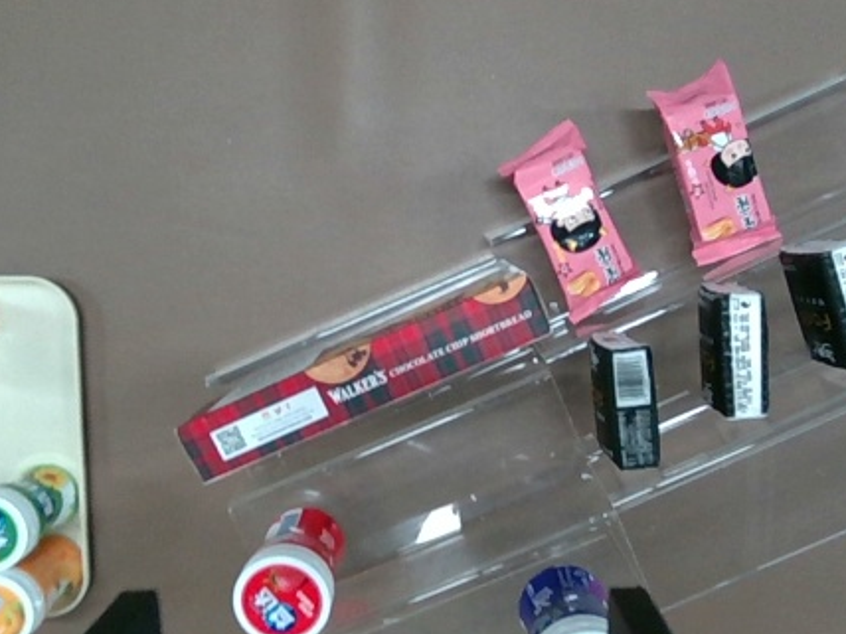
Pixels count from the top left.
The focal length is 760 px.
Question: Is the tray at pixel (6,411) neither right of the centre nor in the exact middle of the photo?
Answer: yes

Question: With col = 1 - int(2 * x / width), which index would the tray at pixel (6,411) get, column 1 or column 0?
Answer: column 1

